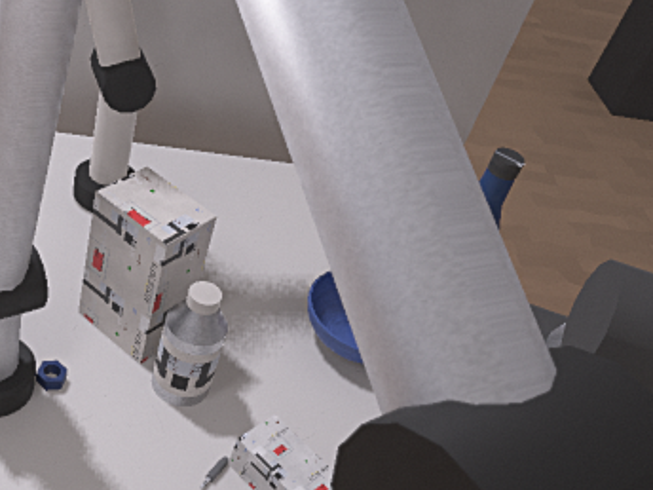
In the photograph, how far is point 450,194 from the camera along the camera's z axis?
24.5 centimetres

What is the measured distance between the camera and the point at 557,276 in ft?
8.45

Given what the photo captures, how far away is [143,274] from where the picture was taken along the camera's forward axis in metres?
0.79

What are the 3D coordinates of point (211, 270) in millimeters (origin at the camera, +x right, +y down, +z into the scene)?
(-130, 29, 990)

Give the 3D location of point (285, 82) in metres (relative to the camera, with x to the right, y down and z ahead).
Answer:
(-0.012, -0.048, 0.263)

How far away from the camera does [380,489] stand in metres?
0.23

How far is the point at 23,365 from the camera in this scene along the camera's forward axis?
0.76 metres

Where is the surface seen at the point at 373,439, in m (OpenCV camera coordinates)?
(0.012, 0.049, 0.224)

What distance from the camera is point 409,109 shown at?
25.1 centimetres

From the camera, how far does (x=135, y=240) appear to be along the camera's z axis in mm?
779

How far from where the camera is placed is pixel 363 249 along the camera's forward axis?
0.24 m

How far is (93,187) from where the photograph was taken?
98.7 centimetres
